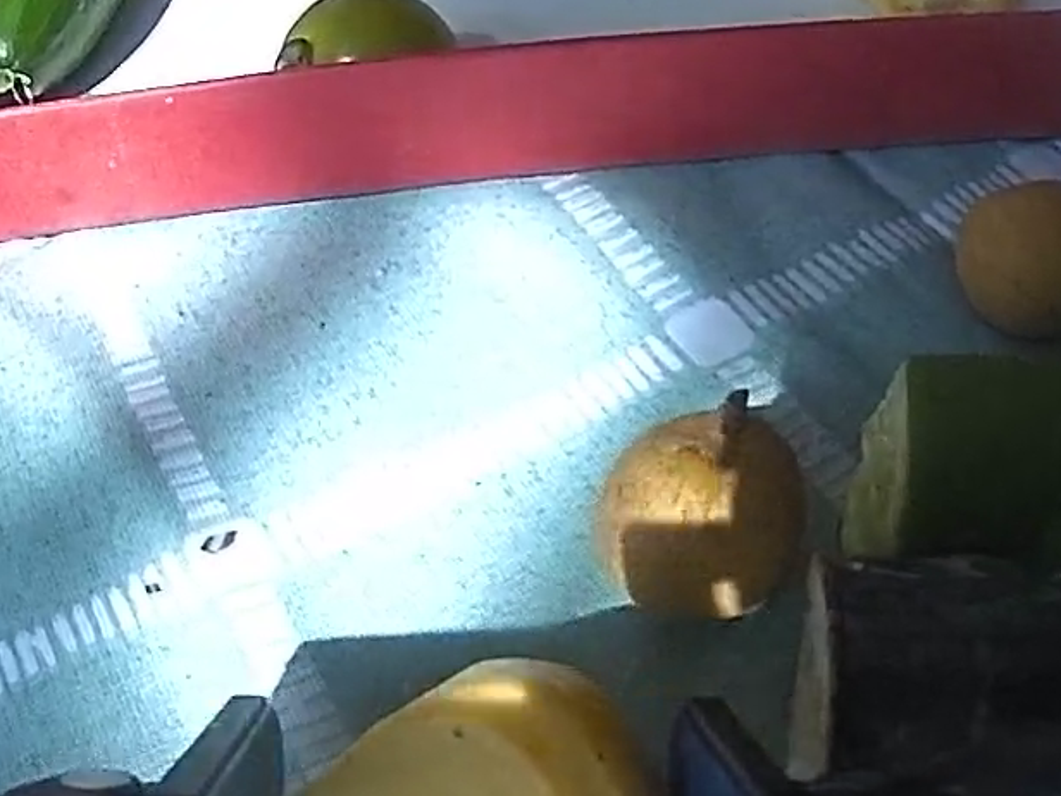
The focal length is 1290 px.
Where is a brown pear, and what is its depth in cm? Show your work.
Location: (705, 509)
Endpoints: (600, 558), (804, 479)
Span in the image = sqrt((804 - 600)^2 + (558 - 479)^2) = 219 px
Physical span ≈ 3.1 cm
Depth = focal length * physical span / span in the image = 1290 * 3.1 / 219 = 18.3 cm
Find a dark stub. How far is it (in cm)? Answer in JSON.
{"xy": [946, 690], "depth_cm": 13.8}
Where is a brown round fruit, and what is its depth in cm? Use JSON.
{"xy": [1036, 259], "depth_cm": 20.1}
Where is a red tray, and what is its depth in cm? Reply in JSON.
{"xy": [610, 121], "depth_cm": 24.0}
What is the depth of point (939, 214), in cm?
23.8
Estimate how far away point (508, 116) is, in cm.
23.9
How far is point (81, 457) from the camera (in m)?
0.21
